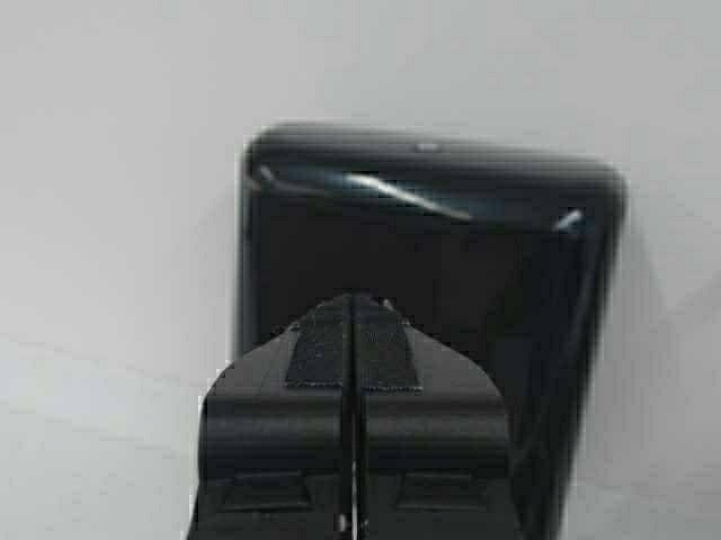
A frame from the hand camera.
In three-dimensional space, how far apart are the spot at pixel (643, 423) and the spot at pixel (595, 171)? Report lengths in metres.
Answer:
0.278 m
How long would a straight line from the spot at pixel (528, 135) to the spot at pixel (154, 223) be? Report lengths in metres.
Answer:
0.411 m
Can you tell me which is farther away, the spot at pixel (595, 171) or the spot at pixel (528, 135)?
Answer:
the spot at pixel (528, 135)
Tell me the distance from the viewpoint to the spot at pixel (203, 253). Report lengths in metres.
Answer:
0.817 m
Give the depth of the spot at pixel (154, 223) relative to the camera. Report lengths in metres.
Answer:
0.824 m
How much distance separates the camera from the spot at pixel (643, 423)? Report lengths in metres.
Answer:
0.722 m
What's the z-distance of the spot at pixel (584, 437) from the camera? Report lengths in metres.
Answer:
0.739 m
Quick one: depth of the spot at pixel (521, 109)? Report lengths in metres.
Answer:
0.674 m
